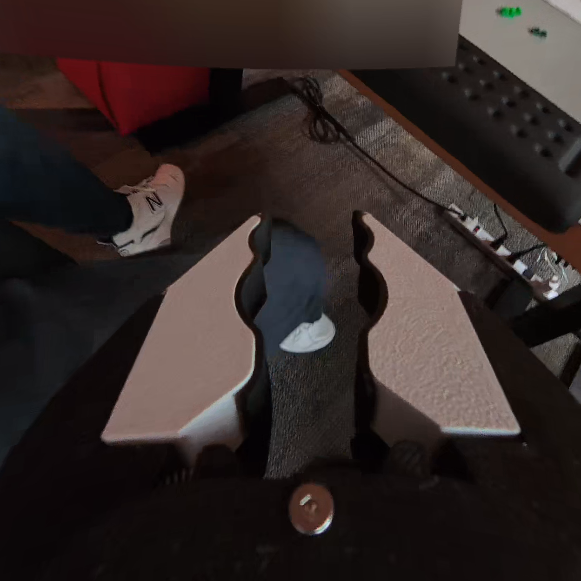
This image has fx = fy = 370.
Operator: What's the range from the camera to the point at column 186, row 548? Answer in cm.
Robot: 5.2
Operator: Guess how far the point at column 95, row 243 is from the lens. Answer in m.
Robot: 0.927
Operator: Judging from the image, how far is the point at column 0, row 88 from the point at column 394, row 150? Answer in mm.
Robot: 1200
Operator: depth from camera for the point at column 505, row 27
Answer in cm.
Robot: 34.7
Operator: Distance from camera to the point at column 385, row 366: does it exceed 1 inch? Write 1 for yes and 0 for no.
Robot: 1
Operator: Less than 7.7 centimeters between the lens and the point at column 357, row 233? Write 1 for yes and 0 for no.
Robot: 0
